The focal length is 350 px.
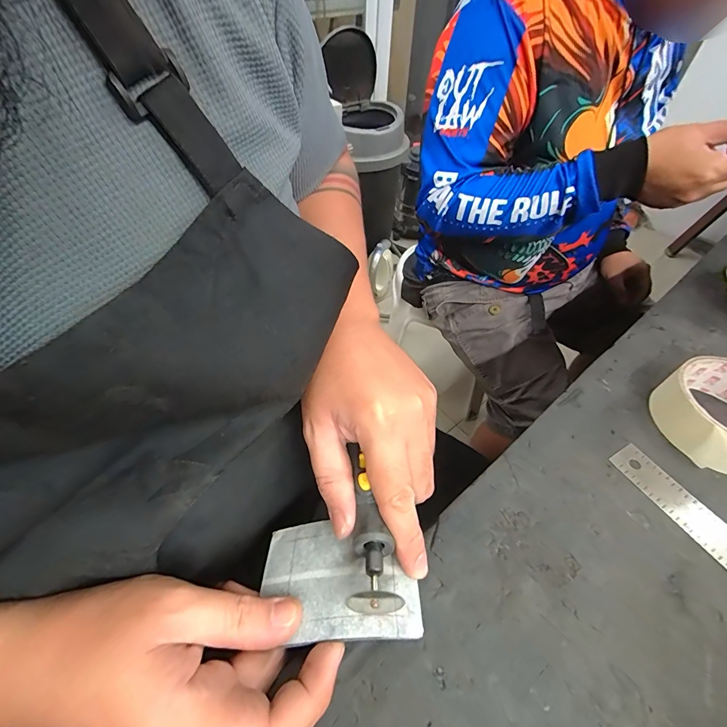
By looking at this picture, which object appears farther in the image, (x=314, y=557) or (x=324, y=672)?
(x=314, y=557)

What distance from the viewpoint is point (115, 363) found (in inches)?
5.29

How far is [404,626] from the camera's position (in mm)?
190

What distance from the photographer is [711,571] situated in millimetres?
220

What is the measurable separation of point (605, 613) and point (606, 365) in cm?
20.6

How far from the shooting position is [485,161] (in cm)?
46.8

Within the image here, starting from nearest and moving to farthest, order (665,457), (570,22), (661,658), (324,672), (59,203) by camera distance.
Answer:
(59,203)
(324,672)
(661,658)
(665,457)
(570,22)

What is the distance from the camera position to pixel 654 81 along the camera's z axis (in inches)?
20.17

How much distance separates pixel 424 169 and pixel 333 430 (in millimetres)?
430

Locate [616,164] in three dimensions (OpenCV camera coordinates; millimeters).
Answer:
(302, -238, 421)

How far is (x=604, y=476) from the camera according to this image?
25.7cm

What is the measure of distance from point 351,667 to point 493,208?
0.49 metres

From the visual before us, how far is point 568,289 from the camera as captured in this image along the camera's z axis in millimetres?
691

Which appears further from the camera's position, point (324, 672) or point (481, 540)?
point (481, 540)

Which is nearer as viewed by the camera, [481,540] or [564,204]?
[481,540]

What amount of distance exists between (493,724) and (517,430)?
524mm

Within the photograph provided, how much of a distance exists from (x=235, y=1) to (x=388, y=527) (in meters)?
0.28

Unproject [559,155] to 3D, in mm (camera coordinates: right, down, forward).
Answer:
(266, -281, 478)

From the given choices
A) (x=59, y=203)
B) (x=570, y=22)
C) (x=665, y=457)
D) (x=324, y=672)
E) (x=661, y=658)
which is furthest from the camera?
(x=570, y=22)

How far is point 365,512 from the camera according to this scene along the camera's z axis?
0.21 m

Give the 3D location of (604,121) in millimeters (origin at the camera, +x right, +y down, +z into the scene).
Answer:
(335, -336, 491)

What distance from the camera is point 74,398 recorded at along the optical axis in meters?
0.13

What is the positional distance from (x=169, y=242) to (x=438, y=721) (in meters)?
0.28
